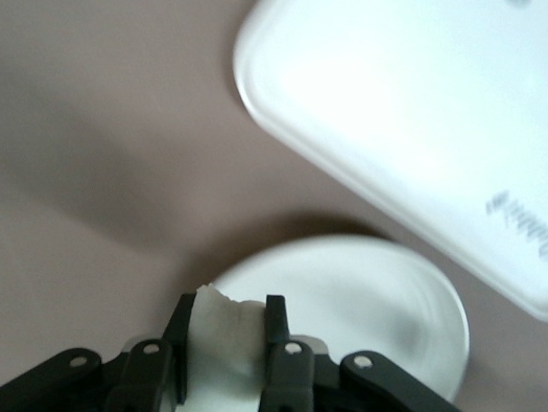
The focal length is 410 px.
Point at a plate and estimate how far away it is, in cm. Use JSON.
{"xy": [359, 292], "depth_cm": 26.3}
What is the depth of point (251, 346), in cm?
12.3
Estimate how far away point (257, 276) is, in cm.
24.2
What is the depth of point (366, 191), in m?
0.243
